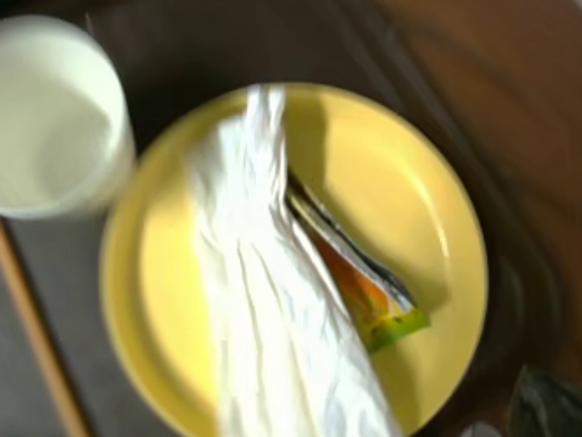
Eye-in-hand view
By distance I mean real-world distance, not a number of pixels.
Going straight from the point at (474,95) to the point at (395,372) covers 16.0 cm.
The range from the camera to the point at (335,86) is 32.6 cm.
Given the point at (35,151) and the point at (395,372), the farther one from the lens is the point at (395,372).
